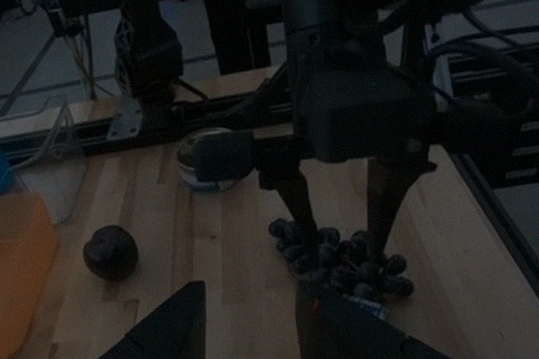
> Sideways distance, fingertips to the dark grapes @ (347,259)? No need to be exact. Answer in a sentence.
It comes to 114 millimeters right.
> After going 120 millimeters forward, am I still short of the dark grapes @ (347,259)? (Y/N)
Y
